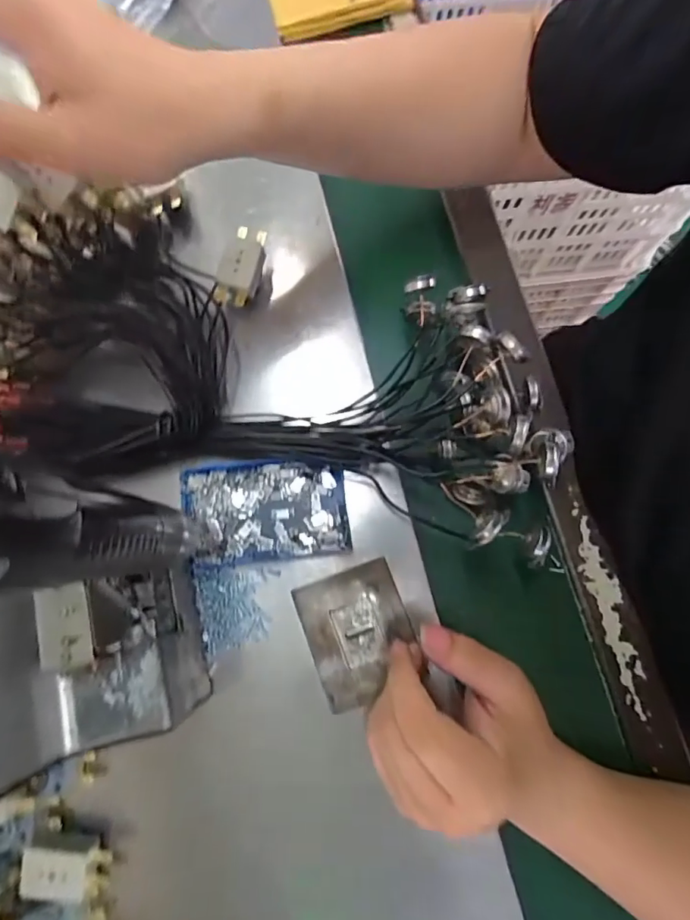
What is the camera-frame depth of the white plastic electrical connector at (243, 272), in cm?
36.5
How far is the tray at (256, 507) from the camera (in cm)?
34.4
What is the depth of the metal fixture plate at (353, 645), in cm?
31.1
